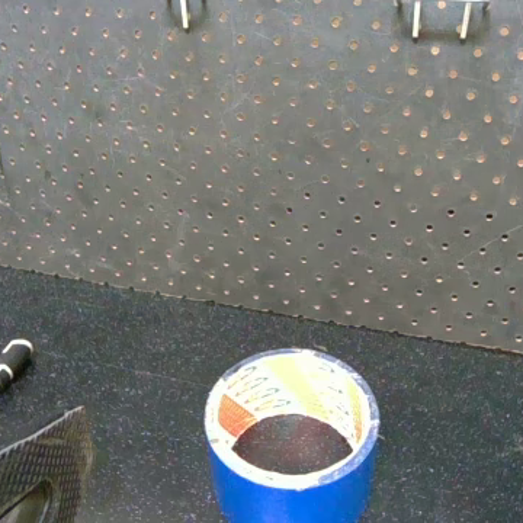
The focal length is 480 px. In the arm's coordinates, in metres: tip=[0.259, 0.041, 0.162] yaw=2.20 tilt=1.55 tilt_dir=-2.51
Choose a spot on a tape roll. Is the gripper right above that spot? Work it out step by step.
Tape roll: at (291, 439)
Where the gripper would land: below the image
Gap right in the image ≈ -0.012 m
Gap up in the image ≈ 0.126 m
Image right, in the arm's axes = (cos(yaw), sin(yaw)) = (cos(2.20), sin(2.20)) = (-0.589, 0.808)
Image up, in the arm's axes = (-sin(yaw), cos(yaw)) = (-0.808, -0.589)
Move = gap right × image right + gap up × image up = -0.012 × (-0.589, 0.808) + 0.126 × (-0.808, -0.589) = (-0.095, -0.084) m
Target = tip + move = (0.259, 0.041) + (-0.095, -0.084) = (0.164, -0.043) m
Distance to move = √((-0.095)² + (-0.084)²) = 0.127 m
Lined up (within 0.02 m)? 0.127 ≥ 0.02, so no
